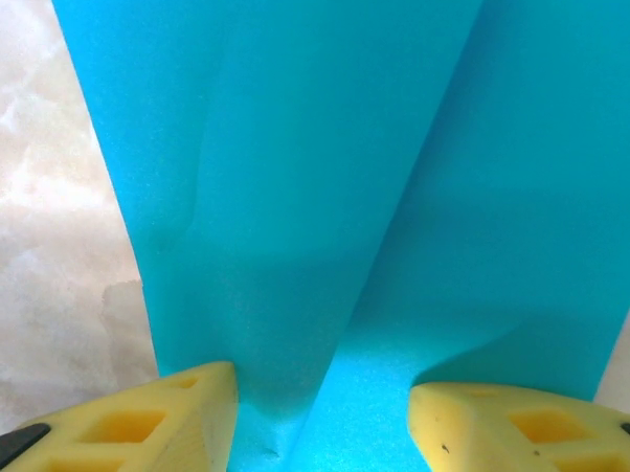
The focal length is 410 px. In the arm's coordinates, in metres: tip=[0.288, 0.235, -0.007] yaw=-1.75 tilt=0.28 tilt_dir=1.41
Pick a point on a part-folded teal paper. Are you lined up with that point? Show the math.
Part-folded teal paper: pixel (391, 179)
Where the gripper would land: (338, 380)
Error right in the picture ≈ 0.009 m
Error up in the picture ≈ 0.049 m
Picture right, in the arm's axes = (cos(yaw), sin(yaw)) = (cos(-1.75), sin(-1.75)) = (-0.178, -0.984)
Picture up, in the arm's axes = (-sin(yaw), cos(yaw)) = (0.984, -0.178)
Move = error right × picture right + error up × picture up = 0.009 × (-0.178, -0.984) + 0.049 × (0.984, -0.178) = (0.047, -0.018) m
Goal = tip + move = (0.288, 0.235) + (0.047, -0.018) = (0.335, 0.217) m
Length of the move = √(0.047² + (-0.018)²) = 0.050 m
Lined up (within 0.02 m)? 0.050 ≥ 0.02, so no
